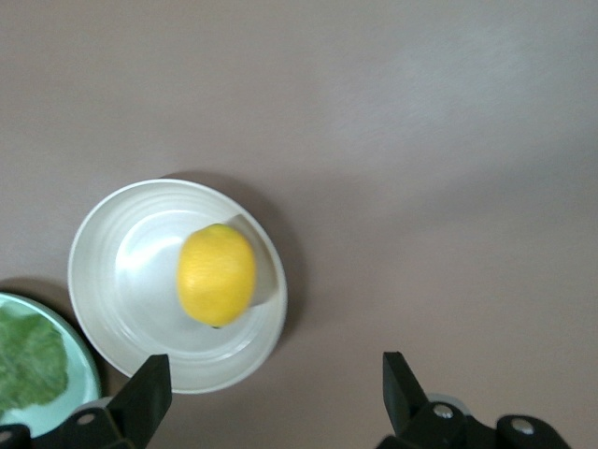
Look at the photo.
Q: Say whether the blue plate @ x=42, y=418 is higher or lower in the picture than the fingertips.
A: lower
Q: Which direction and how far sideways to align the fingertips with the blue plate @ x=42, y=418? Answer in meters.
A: left by 0.252 metres
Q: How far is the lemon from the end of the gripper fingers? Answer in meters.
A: 0.123 metres
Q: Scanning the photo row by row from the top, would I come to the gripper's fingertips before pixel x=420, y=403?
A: yes
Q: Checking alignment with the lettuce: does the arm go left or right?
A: left
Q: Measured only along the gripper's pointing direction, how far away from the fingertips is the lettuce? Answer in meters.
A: 0.183 metres
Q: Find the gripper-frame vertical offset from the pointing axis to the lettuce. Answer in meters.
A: down by 0.114 metres
